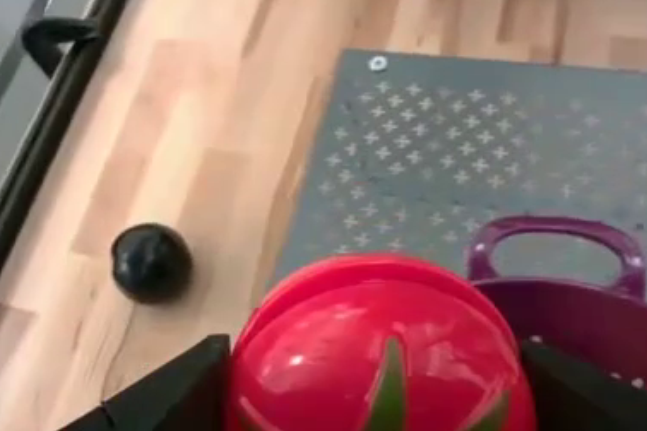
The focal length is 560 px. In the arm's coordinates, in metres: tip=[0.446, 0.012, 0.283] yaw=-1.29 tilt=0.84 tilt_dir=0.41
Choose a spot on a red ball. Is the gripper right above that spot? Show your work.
Red ball: at (377, 399)
Going straight down, the gripper lands at: (372, 362)
Offset right in the image ≈ 0.001 m
Offset up in the image ≈ -0.014 m
Image right, in the arm's axes = (cos(yaw), sin(yaw)) = (cos(-1.29), sin(-1.29)) = (0.277, -0.961)
Image up, in the arm's axes = (-sin(yaw), cos(yaw)) = (0.961, 0.277)
Move = offset right × image right + offset up × image up = 0.001 × (0.277, -0.961) + (-0.014) × (0.961, 0.277) = (-0.013, -0.005) m
Target = tip + move = (0.446, 0.012) + (-0.013, -0.005) = (0.433, 0.007) m
Length of the move = √((-0.013)² + (-0.005)²) = 0.014 m
Lined up (within 0.02 m)? 0.014 < 0.02, so yes
